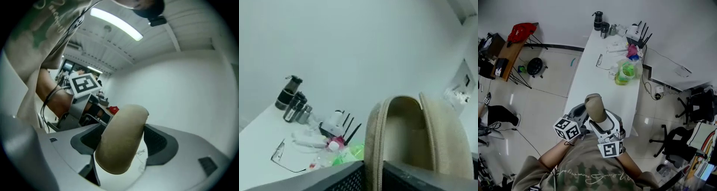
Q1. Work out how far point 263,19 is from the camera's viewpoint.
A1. approximately 813 mm

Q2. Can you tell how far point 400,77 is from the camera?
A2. approximately 1220 mm

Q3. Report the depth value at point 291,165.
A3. approximately 486 mm

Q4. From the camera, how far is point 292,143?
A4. approximately 625 mm

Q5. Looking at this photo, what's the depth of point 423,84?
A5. approximately 1299 mm

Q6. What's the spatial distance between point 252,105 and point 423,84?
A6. approximately 1612 mm

